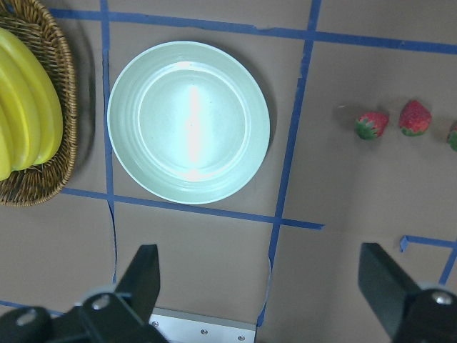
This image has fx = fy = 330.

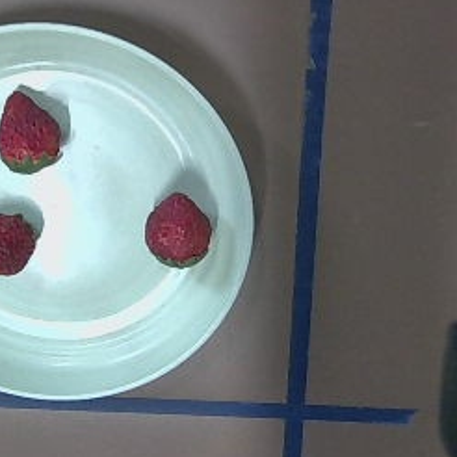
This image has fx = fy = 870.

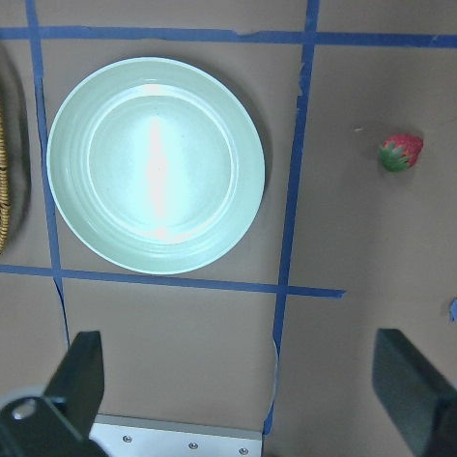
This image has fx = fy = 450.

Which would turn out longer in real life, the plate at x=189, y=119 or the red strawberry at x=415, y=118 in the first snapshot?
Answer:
plate
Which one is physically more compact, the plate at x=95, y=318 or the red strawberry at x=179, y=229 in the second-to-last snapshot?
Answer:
red strawberry
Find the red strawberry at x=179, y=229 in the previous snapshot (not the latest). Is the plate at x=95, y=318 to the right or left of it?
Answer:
left
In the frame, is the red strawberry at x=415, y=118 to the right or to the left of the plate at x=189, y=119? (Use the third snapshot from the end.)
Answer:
right
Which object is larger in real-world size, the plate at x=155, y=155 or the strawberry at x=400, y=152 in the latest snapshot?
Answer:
plate
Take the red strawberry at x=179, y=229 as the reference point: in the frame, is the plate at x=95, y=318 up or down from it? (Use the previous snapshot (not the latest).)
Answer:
down
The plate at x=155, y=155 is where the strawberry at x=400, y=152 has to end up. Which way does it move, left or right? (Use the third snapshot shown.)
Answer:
left
